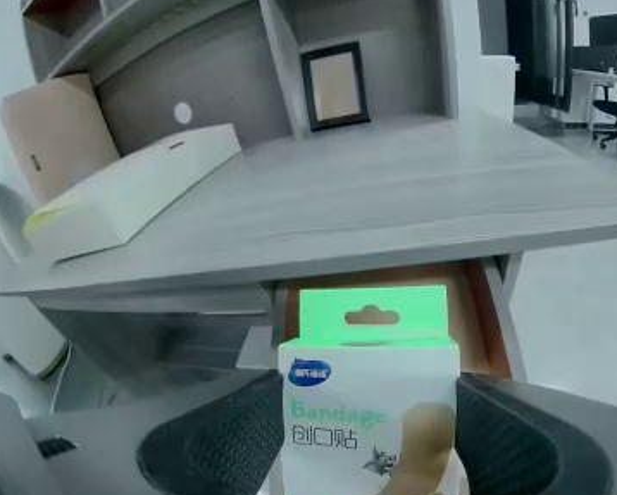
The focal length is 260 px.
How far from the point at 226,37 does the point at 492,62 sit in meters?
0.803

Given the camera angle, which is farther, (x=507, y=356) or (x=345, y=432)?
(x=507, y=356)

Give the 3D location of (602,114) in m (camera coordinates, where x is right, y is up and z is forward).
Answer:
(3.085, 1.509, 1.495)

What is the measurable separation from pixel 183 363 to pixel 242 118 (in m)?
0.660

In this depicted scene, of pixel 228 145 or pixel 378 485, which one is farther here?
pixel 228 145

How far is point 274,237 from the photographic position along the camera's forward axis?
0.179 meters

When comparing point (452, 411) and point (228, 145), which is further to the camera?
point (228, 145)

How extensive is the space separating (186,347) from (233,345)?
0.167 meters

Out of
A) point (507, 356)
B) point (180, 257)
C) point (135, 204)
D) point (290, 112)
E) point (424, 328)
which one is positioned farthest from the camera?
point (290, 112)

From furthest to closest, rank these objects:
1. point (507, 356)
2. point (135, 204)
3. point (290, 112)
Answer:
point (290, 112)
point (135, 204)
point (507, 356)

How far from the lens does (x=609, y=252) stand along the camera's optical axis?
58.0cm

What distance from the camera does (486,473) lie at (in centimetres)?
5.1

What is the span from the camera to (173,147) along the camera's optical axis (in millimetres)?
367

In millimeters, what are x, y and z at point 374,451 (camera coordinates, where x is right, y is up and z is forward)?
(20, -76, 80)

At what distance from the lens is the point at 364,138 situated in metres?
0.345

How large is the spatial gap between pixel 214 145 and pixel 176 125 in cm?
24.8

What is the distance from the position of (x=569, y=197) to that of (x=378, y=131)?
0.976 feet

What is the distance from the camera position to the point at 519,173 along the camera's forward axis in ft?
0.501

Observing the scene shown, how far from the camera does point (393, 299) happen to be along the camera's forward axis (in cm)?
10.2

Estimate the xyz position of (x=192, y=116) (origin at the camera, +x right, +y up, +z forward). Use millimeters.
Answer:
(-283, 299, 576)

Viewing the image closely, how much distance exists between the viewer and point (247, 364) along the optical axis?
644 mm

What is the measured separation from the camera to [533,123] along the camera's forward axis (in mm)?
2052

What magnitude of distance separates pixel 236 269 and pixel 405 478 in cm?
13.8
